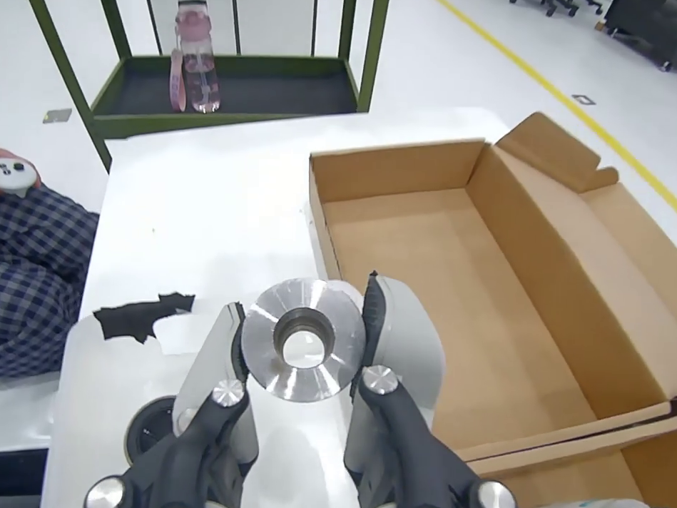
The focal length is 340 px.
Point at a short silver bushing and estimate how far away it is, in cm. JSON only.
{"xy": [303, 304], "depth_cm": 11.3}
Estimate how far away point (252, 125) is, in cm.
51.2
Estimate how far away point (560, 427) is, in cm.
27.9
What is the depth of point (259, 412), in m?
0.29
